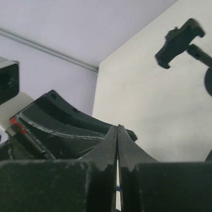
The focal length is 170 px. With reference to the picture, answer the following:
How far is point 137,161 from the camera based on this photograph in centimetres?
7.4

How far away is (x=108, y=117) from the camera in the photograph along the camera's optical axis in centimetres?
78.0

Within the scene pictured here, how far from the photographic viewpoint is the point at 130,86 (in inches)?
27.27

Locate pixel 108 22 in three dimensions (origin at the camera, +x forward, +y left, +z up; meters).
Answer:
(0.716, -0.011, 0.347)

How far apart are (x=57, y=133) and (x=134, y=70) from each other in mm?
569

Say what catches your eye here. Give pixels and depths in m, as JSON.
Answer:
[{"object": "bare cradle", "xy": [180, 41], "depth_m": 0.249}]

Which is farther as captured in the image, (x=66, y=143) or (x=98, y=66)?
(x=98, y=66)

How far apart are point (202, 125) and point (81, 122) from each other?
0.320 m

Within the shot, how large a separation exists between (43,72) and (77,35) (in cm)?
27.2

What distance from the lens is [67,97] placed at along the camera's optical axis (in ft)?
3.186

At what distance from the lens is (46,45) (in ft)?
3.046

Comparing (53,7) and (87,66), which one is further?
(87,66)

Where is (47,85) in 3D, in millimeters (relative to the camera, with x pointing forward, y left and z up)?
(924, 304, 109)

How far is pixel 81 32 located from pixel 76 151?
729 mm

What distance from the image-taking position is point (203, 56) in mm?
299

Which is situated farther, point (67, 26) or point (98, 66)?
point (98, 66)

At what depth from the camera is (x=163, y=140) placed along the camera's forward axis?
48.0 cm

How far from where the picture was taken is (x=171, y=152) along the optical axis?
17.56 inches
